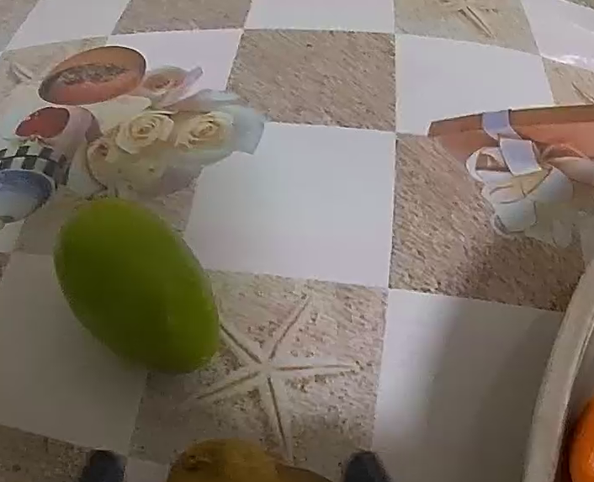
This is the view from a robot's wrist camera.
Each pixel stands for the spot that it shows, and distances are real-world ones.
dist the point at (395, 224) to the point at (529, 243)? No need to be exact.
2 inches
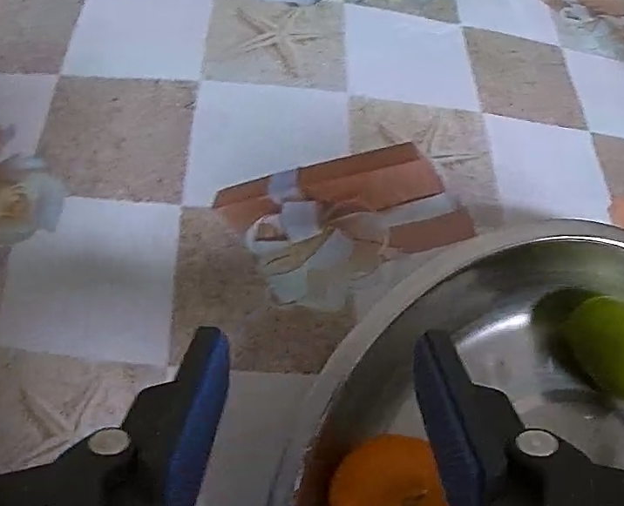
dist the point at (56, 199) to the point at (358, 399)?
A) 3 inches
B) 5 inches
B)
